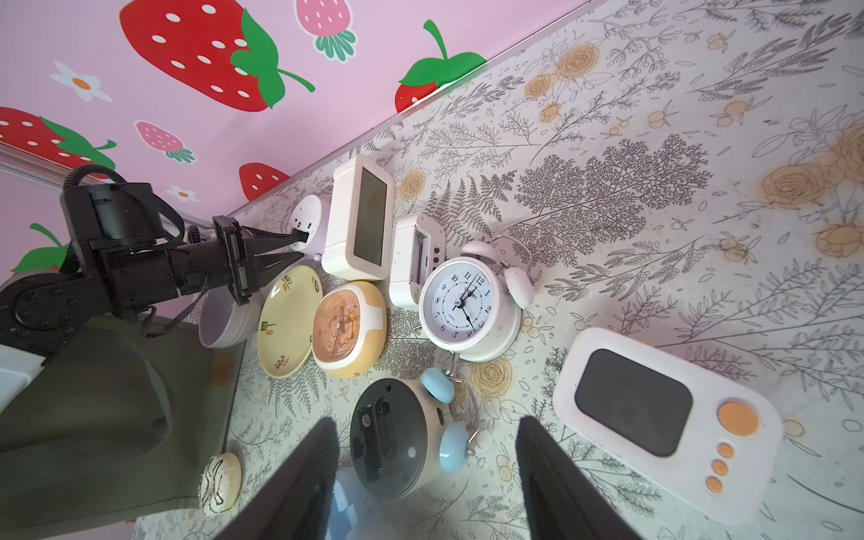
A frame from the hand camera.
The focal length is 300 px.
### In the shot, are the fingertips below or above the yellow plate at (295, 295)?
below

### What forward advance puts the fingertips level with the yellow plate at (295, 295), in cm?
approx. 33.8 cm

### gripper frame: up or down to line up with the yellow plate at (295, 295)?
down

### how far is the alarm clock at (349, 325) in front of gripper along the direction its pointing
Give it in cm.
approx. 22.3 cm

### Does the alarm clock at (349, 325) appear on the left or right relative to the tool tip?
left

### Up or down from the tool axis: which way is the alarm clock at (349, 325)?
down

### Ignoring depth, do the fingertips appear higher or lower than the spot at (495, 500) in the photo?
higher

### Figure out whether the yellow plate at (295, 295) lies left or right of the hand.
left

